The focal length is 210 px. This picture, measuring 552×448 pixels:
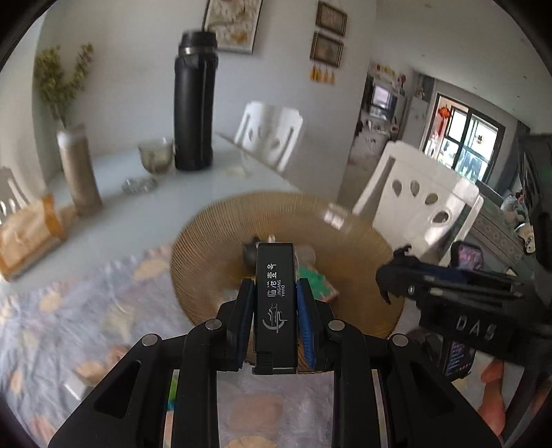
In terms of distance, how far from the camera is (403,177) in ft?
1.865

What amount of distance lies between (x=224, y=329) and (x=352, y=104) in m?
1.678

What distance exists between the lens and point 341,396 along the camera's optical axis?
4.3 centimetres

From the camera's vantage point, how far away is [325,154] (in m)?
1.468

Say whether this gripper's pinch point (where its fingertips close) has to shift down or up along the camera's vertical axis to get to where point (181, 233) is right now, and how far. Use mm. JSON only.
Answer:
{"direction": "up", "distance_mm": 30}

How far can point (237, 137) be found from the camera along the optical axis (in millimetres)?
902

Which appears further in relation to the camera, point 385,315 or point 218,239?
point 218,239

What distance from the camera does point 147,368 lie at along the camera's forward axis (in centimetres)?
4.9

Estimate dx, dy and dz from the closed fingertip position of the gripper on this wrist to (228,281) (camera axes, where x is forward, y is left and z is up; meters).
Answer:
(0.132, 0.058, -0.031)

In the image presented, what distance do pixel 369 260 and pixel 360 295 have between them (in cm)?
5.2

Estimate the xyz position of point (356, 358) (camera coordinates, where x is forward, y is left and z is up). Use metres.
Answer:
(0.056, -0.027, -0.042)

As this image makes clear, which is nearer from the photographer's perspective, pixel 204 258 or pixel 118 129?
pixel 204 258

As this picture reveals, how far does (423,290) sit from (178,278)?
20.4 centimetres

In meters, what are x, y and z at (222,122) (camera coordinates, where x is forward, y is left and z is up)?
(0.925, 0.252, 0.530)

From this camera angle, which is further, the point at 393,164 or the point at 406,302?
the point at 393,164

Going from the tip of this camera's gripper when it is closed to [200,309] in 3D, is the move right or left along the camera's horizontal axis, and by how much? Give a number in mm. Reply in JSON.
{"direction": "left", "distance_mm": 70}

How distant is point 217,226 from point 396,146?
0.612m

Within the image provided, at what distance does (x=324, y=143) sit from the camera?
139.3cm

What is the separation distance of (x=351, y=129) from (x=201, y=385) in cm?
176.1

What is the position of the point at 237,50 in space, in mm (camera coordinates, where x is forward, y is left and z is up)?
(705, 164, 827)

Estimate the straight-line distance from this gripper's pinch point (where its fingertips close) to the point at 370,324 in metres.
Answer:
0.140

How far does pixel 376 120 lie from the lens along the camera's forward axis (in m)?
3.446

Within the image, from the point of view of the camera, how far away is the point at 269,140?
0.749 meters

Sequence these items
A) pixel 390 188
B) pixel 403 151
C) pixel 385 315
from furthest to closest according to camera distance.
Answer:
pixel 390 188 > pixel 403 151 > pixel 385 315

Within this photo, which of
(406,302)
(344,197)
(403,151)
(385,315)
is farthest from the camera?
(344,197)

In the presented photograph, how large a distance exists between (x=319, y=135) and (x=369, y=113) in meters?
2.944

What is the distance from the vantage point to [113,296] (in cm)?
21.5
